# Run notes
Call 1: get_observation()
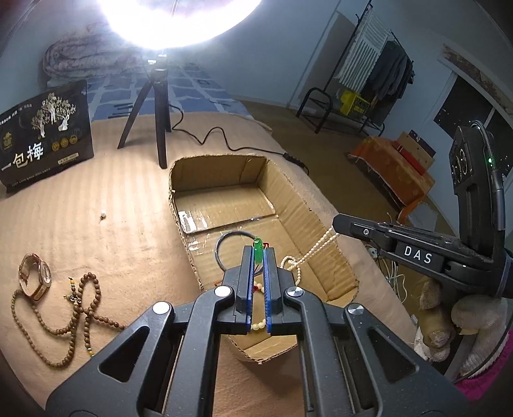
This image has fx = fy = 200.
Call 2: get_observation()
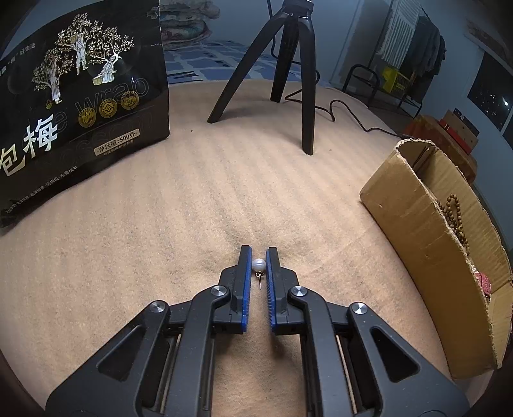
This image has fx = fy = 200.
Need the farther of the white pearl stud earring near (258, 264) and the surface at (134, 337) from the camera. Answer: white pearl stud earring near (258, 264)
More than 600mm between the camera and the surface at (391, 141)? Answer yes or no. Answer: no
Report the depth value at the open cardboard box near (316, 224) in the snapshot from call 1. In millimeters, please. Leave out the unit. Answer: 274
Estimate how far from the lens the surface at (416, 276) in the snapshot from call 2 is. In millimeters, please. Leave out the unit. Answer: 118
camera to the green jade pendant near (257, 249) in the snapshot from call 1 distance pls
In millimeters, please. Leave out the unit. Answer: 120
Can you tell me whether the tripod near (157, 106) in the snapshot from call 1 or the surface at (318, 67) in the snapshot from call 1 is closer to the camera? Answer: tripod near (157, 106) in the snapshot from call 1
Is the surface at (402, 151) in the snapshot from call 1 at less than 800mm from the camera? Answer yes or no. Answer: no
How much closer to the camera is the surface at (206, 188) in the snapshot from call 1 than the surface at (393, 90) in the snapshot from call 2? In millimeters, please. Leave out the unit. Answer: 1136
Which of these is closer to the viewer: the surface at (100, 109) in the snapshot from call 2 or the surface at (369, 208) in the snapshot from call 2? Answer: surface at (100, 109) in the snapshot from call 2
